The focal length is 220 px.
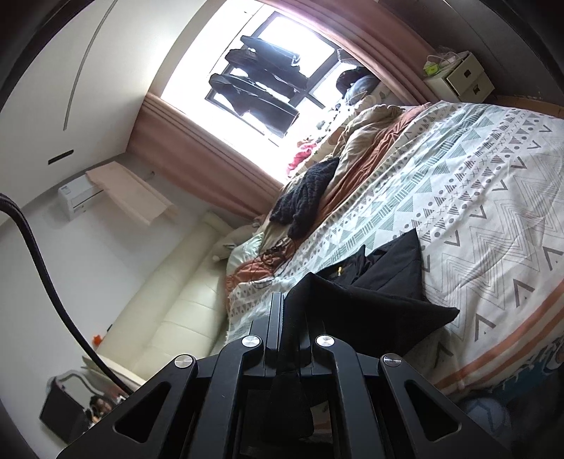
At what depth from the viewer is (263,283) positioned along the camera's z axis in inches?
47.57

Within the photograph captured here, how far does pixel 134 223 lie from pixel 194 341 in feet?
3.83

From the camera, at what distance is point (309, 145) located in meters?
1.88

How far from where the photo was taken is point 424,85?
996 millimetres

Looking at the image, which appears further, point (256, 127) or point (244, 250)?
point (256, 127)

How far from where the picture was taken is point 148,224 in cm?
148.3

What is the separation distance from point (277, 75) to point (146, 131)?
1.43m

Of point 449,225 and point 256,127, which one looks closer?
point 449,225

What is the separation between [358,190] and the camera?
0.86m

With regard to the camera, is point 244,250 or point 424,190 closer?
point 424,190

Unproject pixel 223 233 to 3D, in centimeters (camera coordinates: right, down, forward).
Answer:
(-59.6, -10.4, 210.4)

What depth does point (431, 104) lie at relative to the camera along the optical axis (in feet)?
2.27

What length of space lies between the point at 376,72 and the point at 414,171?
1195 millimetres

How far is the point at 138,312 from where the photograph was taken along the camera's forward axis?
118.0 cm

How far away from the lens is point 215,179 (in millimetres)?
1906

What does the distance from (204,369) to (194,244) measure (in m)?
1.93

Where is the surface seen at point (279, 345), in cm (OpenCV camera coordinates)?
(-0.2, 4.3, 8.5)

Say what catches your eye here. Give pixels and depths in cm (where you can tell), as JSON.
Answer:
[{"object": "cream sofa", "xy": [176, 318], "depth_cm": 127.8}, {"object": "bed", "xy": [494, 212]}, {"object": "nightstand", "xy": [462, 74]}]
